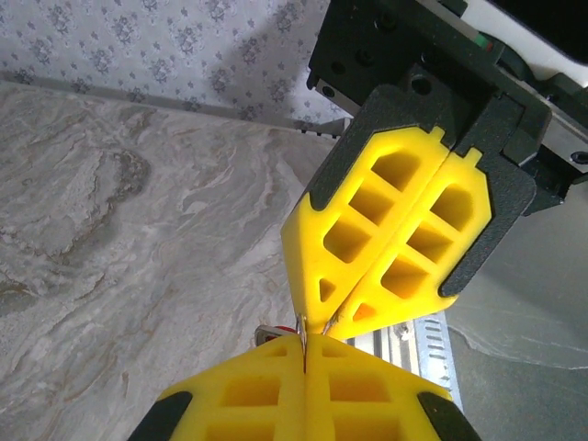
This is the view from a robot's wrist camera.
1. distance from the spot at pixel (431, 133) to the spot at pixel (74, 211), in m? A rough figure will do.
Best guess: 0.49 meters.
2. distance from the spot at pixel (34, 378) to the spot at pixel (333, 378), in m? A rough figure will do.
Best guess: 0.37 meters.
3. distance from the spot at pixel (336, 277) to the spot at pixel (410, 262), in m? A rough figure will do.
Best guess: 0.02 meters.
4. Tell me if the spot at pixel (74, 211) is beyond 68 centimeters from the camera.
no
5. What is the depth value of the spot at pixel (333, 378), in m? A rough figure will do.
Approximately 0.07 meters.
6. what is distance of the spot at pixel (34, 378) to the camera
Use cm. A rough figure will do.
About 33 centimeters from the camera.
